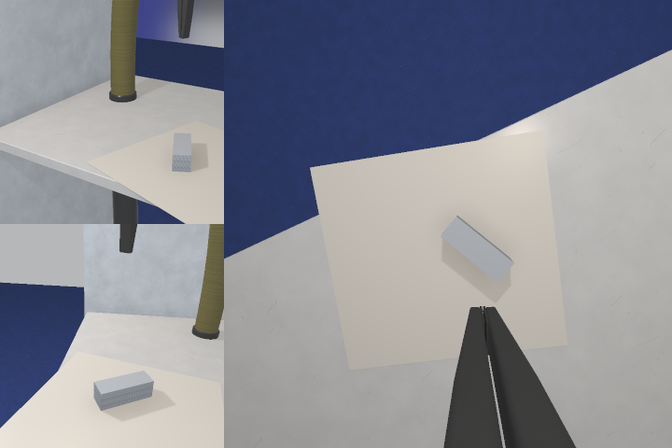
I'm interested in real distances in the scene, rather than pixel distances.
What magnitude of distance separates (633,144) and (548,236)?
8.02 inches

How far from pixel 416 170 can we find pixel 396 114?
3.323ft

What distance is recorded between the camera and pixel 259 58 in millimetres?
1306

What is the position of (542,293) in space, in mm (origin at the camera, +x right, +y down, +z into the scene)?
(170, 123, 413)

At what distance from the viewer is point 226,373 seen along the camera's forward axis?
479 mm

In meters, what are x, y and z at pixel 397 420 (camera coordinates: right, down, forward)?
(-0.094, 0.376, 0.460)

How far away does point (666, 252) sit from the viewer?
390 millimetres

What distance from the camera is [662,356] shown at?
407mm

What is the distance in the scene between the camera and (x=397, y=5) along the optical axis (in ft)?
4.011

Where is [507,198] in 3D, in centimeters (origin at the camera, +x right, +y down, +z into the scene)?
(10.4, -4.4, 40.4)

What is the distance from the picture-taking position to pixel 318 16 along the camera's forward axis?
1.260 metres

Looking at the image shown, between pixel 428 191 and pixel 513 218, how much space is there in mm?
156

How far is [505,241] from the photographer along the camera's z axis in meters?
0.411

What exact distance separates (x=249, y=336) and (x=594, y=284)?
0.644 meters

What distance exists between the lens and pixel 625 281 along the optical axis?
40.1 centimetres

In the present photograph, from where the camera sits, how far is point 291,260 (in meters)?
0.447

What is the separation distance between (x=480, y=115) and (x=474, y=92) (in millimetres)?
123
